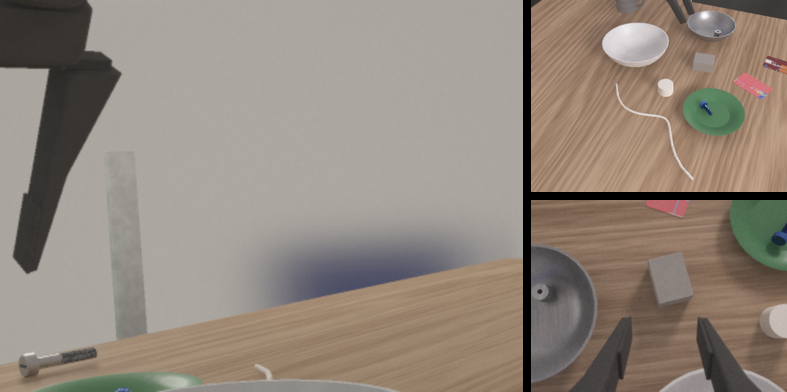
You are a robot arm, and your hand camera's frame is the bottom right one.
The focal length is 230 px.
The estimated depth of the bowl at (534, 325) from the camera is 27.6 centimeters.
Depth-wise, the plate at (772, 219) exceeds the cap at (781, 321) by 4.6 centimeters.
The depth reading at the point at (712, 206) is 31.2 centimeters.
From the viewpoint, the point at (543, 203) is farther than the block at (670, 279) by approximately 4.8 centimeters.
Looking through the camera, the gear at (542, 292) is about 26.6 centimeters away.
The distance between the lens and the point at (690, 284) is 26.0 centimeters.
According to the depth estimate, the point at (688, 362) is 27.4 centimeters from the camera.
